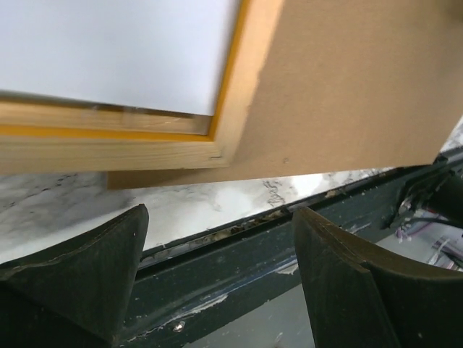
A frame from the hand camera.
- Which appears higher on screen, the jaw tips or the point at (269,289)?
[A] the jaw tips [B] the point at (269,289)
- A
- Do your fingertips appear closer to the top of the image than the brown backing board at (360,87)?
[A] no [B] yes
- A
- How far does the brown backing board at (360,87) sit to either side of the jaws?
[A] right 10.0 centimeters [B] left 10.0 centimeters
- A
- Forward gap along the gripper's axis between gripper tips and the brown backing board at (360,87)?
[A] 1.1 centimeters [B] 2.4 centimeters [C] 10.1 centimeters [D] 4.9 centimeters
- C
